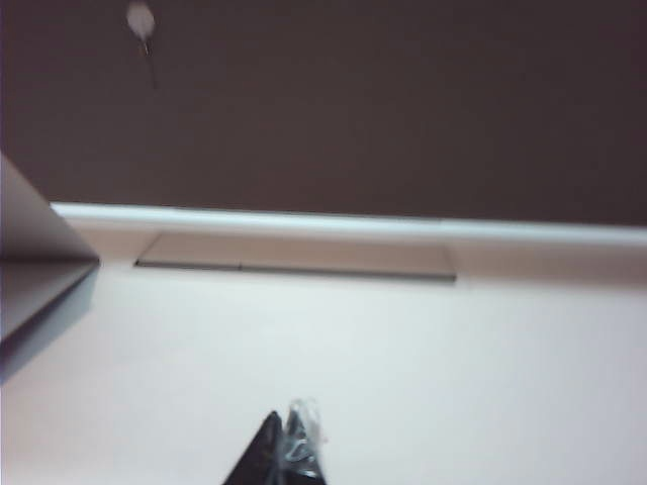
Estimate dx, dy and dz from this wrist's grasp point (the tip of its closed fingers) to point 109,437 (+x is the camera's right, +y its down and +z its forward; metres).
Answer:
(-0.140, 0.096, 0.218)

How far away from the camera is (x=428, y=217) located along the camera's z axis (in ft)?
2.074

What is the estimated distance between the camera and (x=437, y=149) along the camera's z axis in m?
0.587

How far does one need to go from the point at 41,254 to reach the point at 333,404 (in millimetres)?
378

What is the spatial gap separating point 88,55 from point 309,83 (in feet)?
0.868

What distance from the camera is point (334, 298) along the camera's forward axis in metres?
0.487

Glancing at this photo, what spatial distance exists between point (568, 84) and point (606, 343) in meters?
0.302

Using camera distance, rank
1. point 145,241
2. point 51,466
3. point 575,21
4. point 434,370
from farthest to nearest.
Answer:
point 145,241
point 575,21
point 434,370
point 51,466

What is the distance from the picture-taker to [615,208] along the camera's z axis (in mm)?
619

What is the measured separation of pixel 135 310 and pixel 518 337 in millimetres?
370

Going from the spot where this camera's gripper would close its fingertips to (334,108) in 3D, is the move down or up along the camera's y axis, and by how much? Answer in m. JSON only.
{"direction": "up", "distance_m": 0.201}

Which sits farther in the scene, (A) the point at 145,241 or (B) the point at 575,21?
(A) the point at 145,241

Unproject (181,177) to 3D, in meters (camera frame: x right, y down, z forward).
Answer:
(-0.197, -0.085, 0.614)

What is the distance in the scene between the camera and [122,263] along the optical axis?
1.769 feet

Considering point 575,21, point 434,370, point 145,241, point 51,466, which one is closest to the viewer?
point 51,466

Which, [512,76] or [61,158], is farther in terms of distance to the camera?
[61,158]

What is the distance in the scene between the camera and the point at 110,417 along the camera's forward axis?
1.080ft

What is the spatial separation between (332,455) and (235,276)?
10.21 inches

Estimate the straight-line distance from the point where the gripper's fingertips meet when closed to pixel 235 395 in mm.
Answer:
279

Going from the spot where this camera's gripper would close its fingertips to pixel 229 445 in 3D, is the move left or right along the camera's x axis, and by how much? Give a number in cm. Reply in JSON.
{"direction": "left", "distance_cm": 5.8}

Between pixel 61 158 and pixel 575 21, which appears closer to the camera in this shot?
pixel 575 21

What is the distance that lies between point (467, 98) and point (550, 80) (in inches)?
3.78

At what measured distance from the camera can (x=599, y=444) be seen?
32.8 centimetres

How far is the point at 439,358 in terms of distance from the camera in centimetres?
40.7

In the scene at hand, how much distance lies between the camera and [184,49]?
1.779 ft

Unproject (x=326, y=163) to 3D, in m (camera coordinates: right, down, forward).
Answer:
(-0.004, -0.102, 0.600)

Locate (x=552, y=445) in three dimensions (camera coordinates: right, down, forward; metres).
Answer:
(0.158, 0.144, 0.326)
